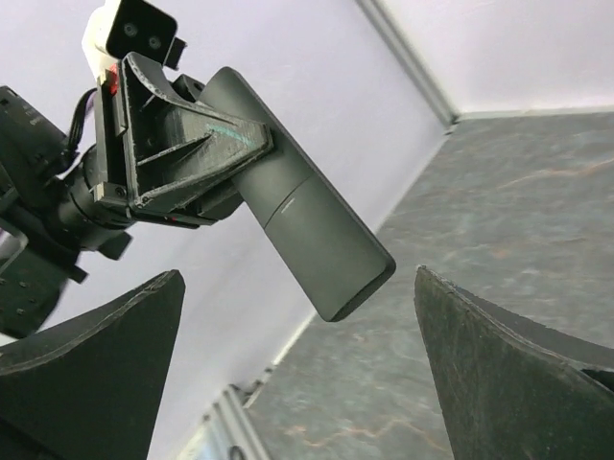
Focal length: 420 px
the spot at pixel (x=279, y=380) depth from viewpoint - 0.724 m
the spot at pixel (x=460, y=63) camera distance - 0.768 m
the spot at pixel (x=316, y=272) or the spot at pixel (x=84, y=246) farther away - the spot at pixel (x=84, y=246)
the spot at pixel (x=6, y=134) z distance from camera - 0.258 m
camera-to-spot at pixel (x=549, y=274) distance - 0.511 m
camera depth of the spot at pixel (x=132, y=88) - 0.242 m
